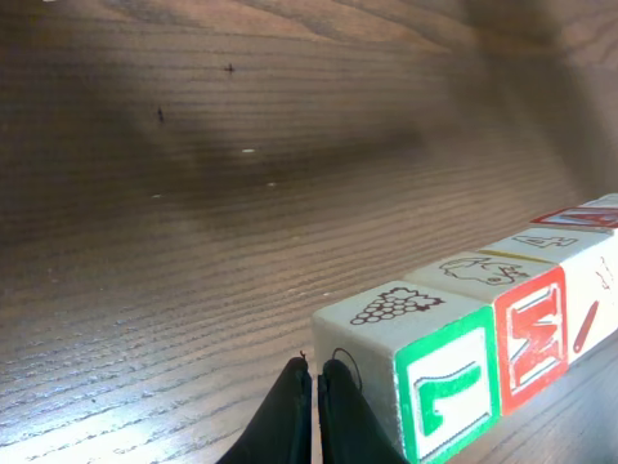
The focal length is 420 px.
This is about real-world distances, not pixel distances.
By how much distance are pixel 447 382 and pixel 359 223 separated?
0.449 ft

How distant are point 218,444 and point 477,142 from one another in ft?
0.79

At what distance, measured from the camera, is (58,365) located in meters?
0.14

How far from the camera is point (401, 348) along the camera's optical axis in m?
0.08

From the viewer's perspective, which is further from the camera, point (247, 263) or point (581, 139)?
point (581, 139)

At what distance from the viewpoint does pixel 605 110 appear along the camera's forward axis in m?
0.41

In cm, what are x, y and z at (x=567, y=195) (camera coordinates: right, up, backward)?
(22.4, 3.2, -35.5)

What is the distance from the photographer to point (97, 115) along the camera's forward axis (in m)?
0.15

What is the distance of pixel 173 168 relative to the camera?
0.17 metres

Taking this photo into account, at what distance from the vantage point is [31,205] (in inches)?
5.42

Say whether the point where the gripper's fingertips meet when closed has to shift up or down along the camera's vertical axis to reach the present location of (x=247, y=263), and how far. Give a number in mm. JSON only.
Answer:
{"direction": "up", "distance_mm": 20}

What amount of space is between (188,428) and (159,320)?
0.146 ft

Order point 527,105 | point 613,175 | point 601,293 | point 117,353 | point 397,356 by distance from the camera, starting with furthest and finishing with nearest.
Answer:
point 613,175, point 527,105, point 117,353, point 601,293, point 397,356

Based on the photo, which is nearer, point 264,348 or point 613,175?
point 264,348

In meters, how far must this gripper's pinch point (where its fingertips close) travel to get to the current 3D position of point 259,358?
0.09

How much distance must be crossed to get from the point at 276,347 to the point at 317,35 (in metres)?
0.15

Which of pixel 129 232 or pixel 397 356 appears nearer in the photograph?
pixel 397 356

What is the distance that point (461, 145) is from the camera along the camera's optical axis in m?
0.27

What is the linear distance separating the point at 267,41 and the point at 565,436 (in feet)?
1.19

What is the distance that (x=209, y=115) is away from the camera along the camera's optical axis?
17.4 centimetres

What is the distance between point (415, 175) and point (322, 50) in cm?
8.8

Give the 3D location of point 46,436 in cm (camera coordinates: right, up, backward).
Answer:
(-8.6, -6.7, -13.7)

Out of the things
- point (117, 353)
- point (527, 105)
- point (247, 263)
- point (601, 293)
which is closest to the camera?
point (601, 293)

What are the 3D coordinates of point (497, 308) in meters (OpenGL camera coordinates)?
(0.043, -0.018, -0.095)

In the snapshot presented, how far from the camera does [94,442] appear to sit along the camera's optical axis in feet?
0.47

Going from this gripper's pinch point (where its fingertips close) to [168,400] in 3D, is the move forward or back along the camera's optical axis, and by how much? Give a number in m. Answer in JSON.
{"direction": "forward", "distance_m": 0.064}

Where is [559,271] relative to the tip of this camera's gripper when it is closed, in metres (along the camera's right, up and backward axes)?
(0.066, 0.023, -0.014)
